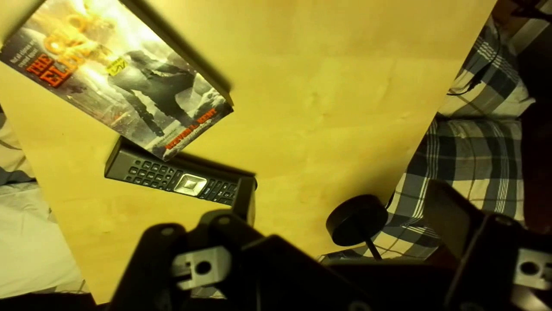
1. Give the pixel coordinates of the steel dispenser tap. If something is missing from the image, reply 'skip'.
skip
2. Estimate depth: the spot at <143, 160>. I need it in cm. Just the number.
36.2
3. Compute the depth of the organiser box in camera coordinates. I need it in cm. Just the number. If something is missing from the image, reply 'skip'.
skip
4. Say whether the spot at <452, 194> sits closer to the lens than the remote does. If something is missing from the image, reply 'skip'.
yep
